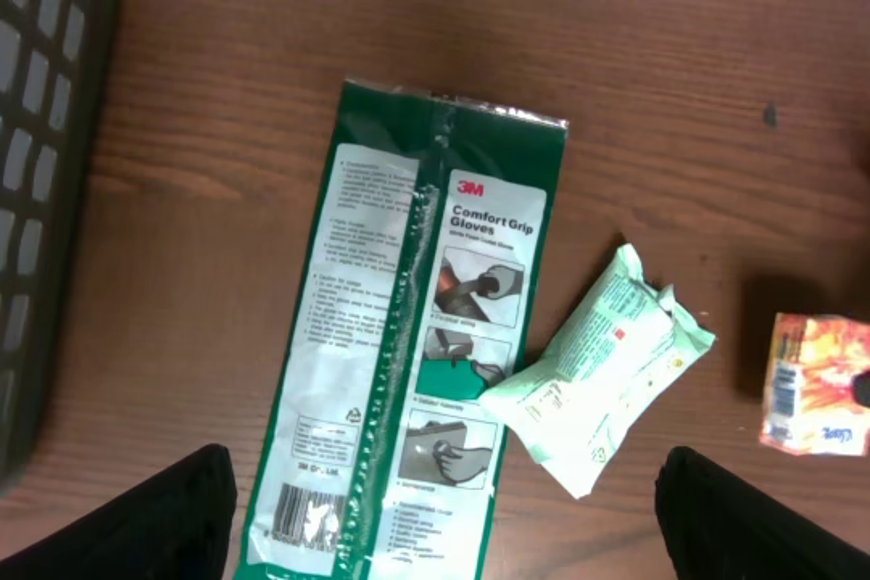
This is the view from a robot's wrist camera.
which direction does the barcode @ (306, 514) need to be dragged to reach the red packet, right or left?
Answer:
right
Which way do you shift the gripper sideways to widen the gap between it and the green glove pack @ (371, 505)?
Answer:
right
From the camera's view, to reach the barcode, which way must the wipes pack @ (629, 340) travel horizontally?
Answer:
left
